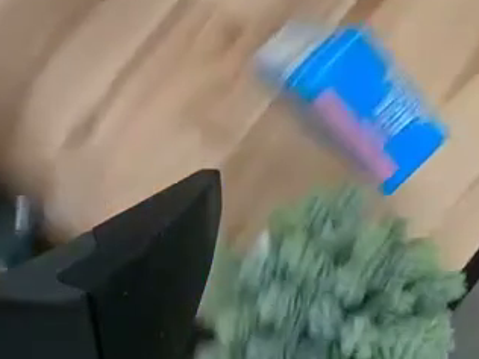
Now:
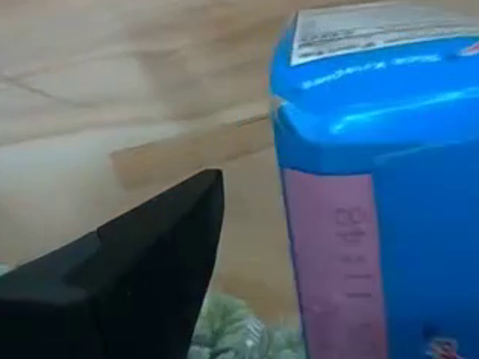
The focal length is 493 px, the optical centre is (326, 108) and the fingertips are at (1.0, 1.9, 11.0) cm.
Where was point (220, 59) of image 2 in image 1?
[229, 101]
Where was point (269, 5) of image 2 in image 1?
[232, 63]
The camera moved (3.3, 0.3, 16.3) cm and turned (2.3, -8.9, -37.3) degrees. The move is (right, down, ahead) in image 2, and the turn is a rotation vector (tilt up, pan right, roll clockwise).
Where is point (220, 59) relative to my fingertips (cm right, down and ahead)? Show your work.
Same point in image 1: (229, 101)
Lens distortion: small
Corrected for the turn = (229, 101) rotated by (-2.3, 8.9, 37.3) degrees = (319, 87)
Shift in x = 319 - 220 = 99 px
Pixels from centre = 319 - 326 = -7 px
Depth = (focal length · move right - pixels from centre · move ahead) / shift = (493 · 3.3 - (-7) · 16.3) / 99 = (1626.9 - (-114.1)) / 99 = 1741 / 99 = 17.6 cm
Right of the camera = (x - centre x) · depth / focal length = (220 - 326) · 17.6 / 493 = -3.8 cm
Down from the camera = (y - centre y) · depth / focal length = (59 - 108) · 17.6 / 493 = -1.7 cm
Offset = (right, down, depth) - fingertips = (-3.8, -1.7, 17.6) - (1.0, 1.9, 11.0) = (-4.8, -3.6, 6.6) cm
Between the fingers? no
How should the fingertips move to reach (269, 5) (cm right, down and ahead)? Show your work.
Same point in image 1: (232, 63)
Lens distortion: small
Corrected for the turn = (232, 63) rotated by (-2.3, 8.9, 37.3) degrees = (344, 59)
Shift in x = 344 - 269 = 75 px
Pixels from centre = 344 - 326 = 18 px
Depth = (focal length · move right - pixels from centre · move ahead) / shift = (493 · 3.3 - 18 · 16.3) / 75 = (1626.9 - 293.4) / 75 = 1333.5 / 75 = 17.8 cm
Right of the camera = (x - centre x) · depth / focal length = (269 - 326) · 17.8 / 493 = -2.1 cm
Down from the camera = (y - centre y) · depth / focal length = (5 - 108) · 17.8 / 493 = -3.7 cm
Offset = (right, down, depth) - fingertips = (-2.1, -3.7, 17.8) - (1.0, 1.9, 11.0) = (-3.1, -5.6, 6.8) cm
Between the fingers? no
